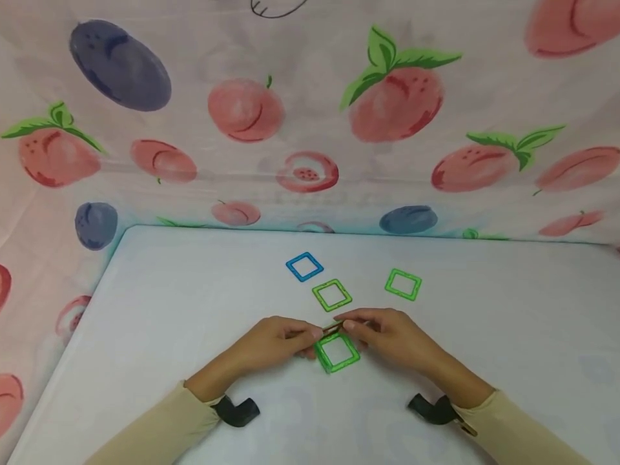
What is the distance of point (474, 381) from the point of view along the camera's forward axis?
390 millimetres

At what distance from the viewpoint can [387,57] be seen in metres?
0.329

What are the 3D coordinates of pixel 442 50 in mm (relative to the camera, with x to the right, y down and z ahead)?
(132, -202, 328)

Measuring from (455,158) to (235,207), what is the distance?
0.364m

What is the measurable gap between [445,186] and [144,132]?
456 mm

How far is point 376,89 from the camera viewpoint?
1.189 feet

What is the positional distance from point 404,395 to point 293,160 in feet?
1.342

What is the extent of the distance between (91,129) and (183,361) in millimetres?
404

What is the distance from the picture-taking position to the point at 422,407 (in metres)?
0.433

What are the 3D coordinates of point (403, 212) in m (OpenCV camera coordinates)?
(0.169, -0.040, 0.590)

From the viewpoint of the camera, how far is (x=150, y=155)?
449 millimetres

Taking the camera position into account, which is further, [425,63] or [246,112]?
[246,112]

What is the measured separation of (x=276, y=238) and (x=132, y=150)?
1.100 ft

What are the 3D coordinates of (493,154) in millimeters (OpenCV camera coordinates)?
(245, -118, 448)

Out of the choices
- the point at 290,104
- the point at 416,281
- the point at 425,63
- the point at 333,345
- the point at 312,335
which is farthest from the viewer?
the point at 416,281

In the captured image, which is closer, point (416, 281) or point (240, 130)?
point (240, 130)

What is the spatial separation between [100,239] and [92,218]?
49mm

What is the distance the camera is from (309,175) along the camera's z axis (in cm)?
48.5

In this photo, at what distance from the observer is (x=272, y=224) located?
24.60 inches

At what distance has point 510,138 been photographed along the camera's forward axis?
1.391 ft

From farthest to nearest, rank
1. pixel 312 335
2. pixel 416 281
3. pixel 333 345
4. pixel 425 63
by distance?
pixel 416 281 → pixel 333 345 → pixel 312 335 → pixel 425 63

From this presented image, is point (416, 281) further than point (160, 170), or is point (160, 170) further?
point (416, 281)

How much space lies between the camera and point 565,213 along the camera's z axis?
1.940ft
